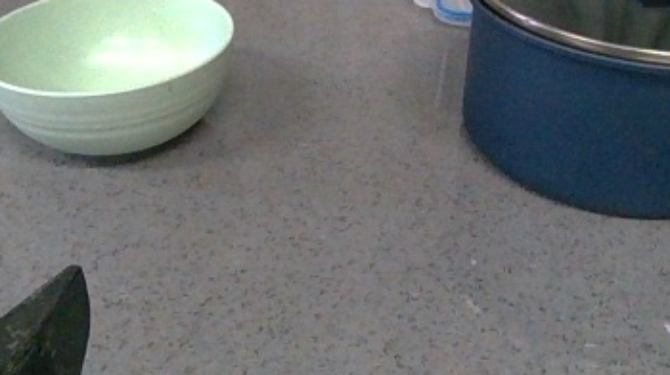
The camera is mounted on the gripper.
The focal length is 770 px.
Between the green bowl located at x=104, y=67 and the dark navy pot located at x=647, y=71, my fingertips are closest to the dark navy pot.
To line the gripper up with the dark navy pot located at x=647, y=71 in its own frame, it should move 0.125 m to the right and 0.071 m down.
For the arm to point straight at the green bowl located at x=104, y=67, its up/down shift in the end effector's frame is 0.132 m down.
